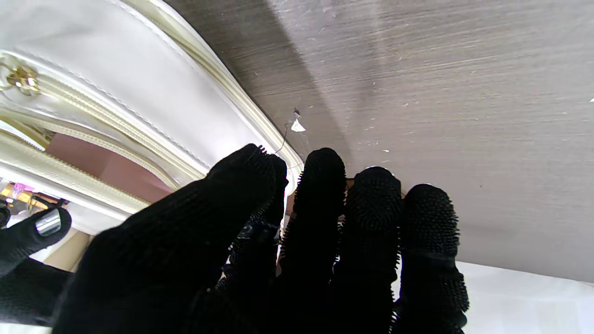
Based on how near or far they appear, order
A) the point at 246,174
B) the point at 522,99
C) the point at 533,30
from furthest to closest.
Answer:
the point at 522,99 > the point at 533,30 > the point at 246,174

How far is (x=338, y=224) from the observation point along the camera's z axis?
0.351 ft

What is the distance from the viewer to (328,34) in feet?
0.455

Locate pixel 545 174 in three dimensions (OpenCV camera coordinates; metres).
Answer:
(0.194, -0.002, 0.190)

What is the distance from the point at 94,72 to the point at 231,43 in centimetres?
7.8

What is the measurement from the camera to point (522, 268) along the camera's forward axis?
15.78 inches

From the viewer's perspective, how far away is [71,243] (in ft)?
2.859

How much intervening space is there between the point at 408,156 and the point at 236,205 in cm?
18.8

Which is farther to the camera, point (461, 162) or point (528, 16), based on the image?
point (461, 162)

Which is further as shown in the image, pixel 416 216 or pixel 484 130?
pixel 484 130

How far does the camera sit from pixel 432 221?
9.5 centimetres

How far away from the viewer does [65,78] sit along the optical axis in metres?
0.120

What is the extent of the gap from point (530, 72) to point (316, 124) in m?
0.134

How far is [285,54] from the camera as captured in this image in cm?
15.9

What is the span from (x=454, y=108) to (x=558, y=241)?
10.54 inches

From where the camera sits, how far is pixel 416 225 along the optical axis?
97mm

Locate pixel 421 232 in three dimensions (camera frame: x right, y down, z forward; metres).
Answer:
(0.049, 0.021, 0.096)

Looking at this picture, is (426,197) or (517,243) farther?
(517,243)

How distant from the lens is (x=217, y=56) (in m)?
0.175

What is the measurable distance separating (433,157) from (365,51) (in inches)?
4.59

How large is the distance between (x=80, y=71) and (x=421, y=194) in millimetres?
167

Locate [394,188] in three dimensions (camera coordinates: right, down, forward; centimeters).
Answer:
(4.0, 0.4, 9.9)

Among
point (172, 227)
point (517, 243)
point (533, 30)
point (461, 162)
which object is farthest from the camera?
point (517, 243)
